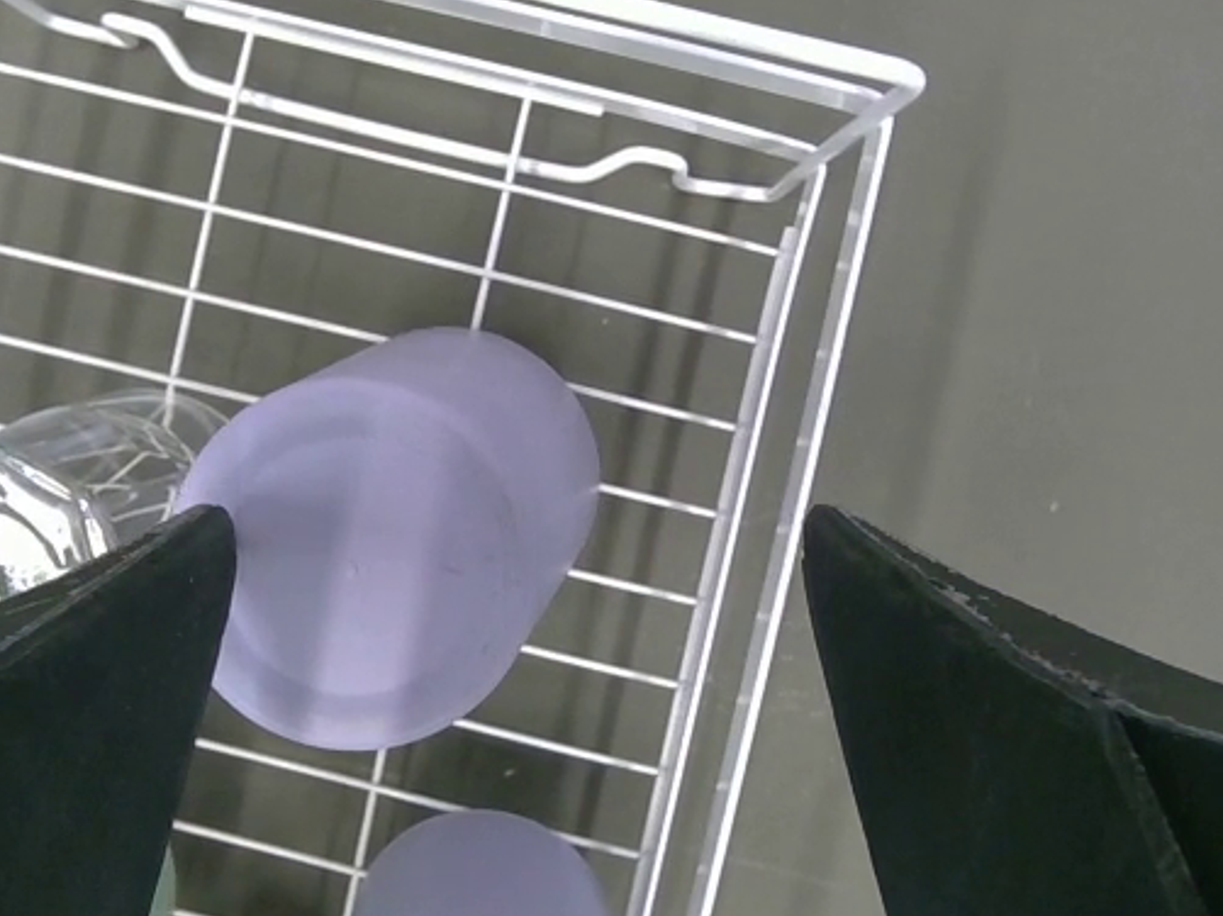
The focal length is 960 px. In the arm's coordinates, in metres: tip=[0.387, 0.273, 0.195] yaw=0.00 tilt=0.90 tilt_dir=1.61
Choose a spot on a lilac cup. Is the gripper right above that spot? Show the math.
Lilac cup: at (408, 490)
Where the gripper would land: (517, 523)
Gap right in the picture ≈ -0.017 m
Gap up in the picture ≈ 0.005 m
Picture right, in the arm's axes = (cos(yaw), sin(yaw)) = (cos(0.00), sin(0.00)) = (1.000, 0.000)
Picture up, in the arm's axes = (-sin(yaw), cos(yaw)) = (0.000, 1.000)
Move = gap right × picture right + gap up × picture up = -0.017 × (1.000, 0.000) + 0.005 × (0.000, 1.000) = (-0.017, 0.005) m
Target = tip + move = (0.387, 0.273) + (-0.017, 0.005) = (0.370, 0.278) m
Distance to move = √((-0.017)² + 0.005²) = 0.018 m
Lined up (within 0.02 m)? 0.018 < 0.02, so yes
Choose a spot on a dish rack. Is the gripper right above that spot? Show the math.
Dish rack: at (218, 142)
Where the gripper would land: (517, 523)
Gap right in the picture ≈ -0.112 m
Gap up in the picture ≈ 0.110 m
Picture right, in the arm's axes = (cos(yaw), sin(yaw)) = (cos(0.00), sin(0.00)) = (1.000, 0.000)
Picture up, in the arm's axes = (-sin(yaw), cos(yaw)) = (0.000, 1.000)
Move = gap right × picture right + gap up × picture up = -0.112 × (1.000, 0.000) + 0.110 × (0.000, 1.000) = (-0.112, 0.110) m
Target = tip + move = (0.387, 0.273) + (-0.112, 0.110) = (0.275, 0.383) m
Distance to move = √((-0.112)² + 0.110²) = 0.157 m
Lined up (within 0.02 m)? 0.157 ≥ 0.02, so no
